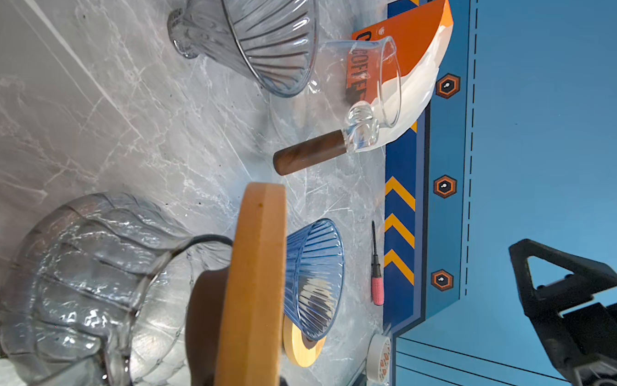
The spot at column 154, row 59 has a depth from the camera of 20.6 centimetres.
The Euclidean distance from the spot at column 314, row 6 to the spot at column 136, row 302 measures 22.8 centimetres.
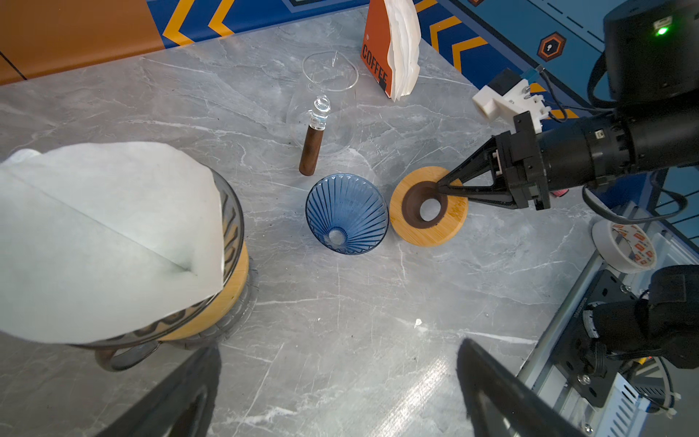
The spot at column 320, row 353 has a depth from the camera of 28.0 centimetres.
The Euclidean distance from the spot at column 175, row 58 to the spot at column 339, row 197 measures 39.3 centimetres.
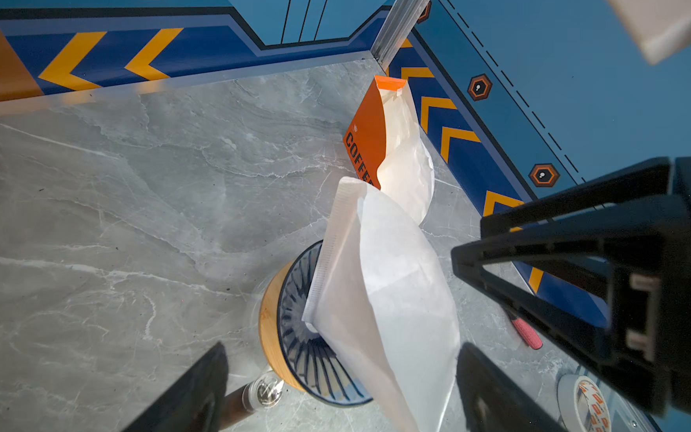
The spot at column 72, row 177 has a depth from the camera of 28.1 centimetres.
The Euclidean distance from the spot at column 167, row 244 to the spot at column 288, row 228 measures 13.9 centimetres.
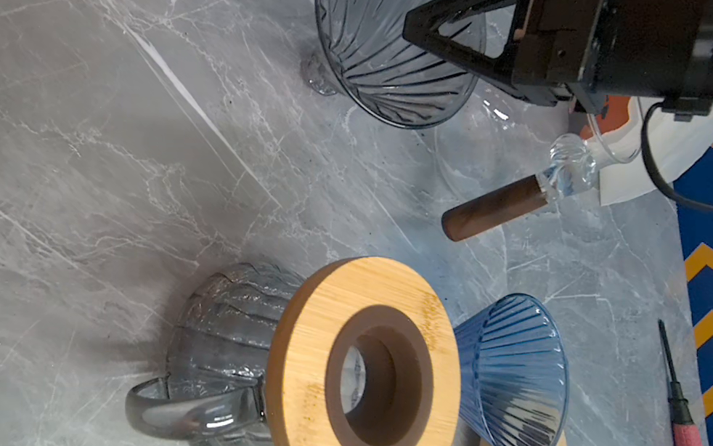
The spot at column 115, row 245 has a depth from the camera of 23.8 centimetres.
The Euclidean distance from the spot at column 229, row 265 to the spot at column 311, row 352 measures 11.6 centimetres.
